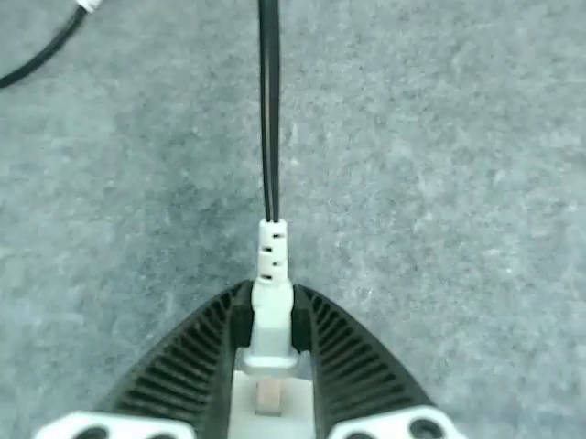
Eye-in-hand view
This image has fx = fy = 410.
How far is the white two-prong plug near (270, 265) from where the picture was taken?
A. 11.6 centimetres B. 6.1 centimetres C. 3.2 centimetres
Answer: A.
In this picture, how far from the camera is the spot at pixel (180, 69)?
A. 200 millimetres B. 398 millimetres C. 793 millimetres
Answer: A.
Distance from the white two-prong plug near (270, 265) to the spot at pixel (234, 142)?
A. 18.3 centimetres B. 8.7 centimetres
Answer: B.
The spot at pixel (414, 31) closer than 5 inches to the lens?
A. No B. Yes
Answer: A.
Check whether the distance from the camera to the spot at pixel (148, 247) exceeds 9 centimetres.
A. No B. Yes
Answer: B.
